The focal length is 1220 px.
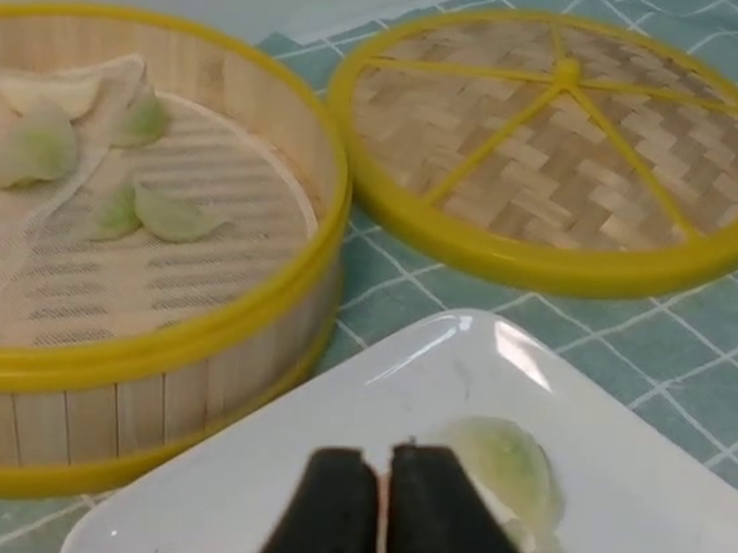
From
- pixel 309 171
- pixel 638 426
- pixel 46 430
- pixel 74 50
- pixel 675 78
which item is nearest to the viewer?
pixel 46 430

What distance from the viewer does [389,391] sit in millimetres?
518

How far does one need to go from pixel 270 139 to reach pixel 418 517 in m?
0.520

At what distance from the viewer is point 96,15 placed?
62.2 cm

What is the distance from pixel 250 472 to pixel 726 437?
210mm

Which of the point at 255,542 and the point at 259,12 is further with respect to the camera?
the point at 259,12

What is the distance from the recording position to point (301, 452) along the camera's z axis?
491mm

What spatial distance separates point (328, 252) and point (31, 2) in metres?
0.234

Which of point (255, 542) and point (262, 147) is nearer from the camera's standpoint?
point (255, 542)

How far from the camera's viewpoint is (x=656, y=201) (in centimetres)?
62.5

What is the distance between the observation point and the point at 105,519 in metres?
0.438

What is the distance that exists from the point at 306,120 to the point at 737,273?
0.234m

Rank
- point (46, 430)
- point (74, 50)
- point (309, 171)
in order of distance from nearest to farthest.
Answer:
point (46, 430), point (309, 171), point (74, 50)

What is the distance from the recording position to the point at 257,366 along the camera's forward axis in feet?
1.598

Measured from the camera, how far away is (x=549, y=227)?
0.607 metres

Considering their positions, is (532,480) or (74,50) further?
(74,50)

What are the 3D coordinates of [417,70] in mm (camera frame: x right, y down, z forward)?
(28, -119, 696)

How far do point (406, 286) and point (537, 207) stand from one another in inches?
3.25

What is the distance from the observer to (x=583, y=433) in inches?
20.34

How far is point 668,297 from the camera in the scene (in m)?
0.604

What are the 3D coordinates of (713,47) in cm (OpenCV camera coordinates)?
(22.6, -15.1, 79.9)

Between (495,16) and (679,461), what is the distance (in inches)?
14.40

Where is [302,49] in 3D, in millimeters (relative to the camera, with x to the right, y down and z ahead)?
(-41, -142, 753)
